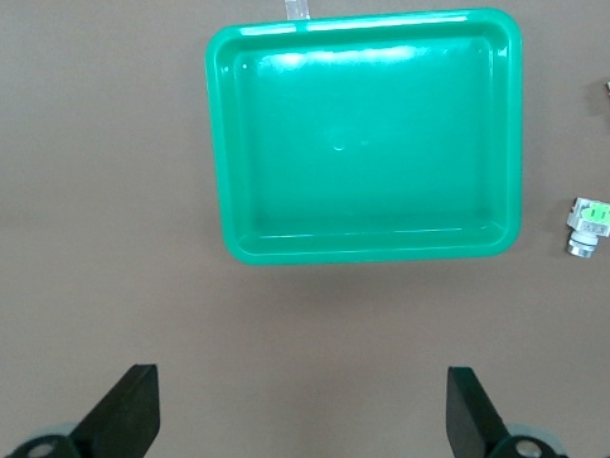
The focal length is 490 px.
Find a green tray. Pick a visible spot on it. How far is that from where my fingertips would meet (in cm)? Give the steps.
Where the fingertips would meet: at (304, 377), depth: about 16.4 cm
Green tray: at (366, 133), depth: about 55.8 cm
Forward = object depth - fingertip depth = 55.8 - 16.4 = 39.4 cm
Right of the fingertips: about 4.5 cm
Down from the fingertips: about -12.9 cm
Total distance = sqrt(forward^2 + right^2 + down^2) = sqrt(39.4^2 + 4.5^2 + (-12.9)^2) = 41.7 cm
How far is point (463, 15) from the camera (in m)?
0.505
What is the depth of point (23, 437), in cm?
67.1
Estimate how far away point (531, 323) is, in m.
0.597
